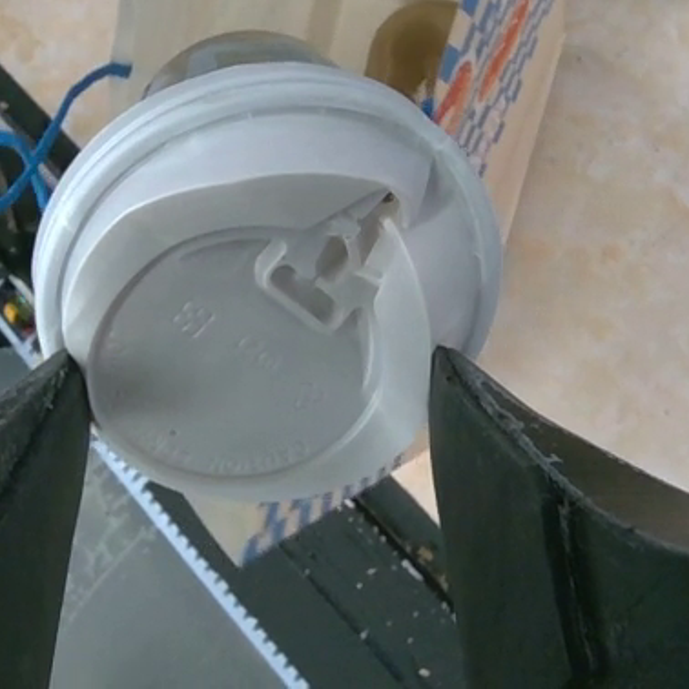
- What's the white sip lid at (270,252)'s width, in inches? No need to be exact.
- My estimate is 3 in.
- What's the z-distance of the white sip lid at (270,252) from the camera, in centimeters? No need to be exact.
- Around 13 cm.
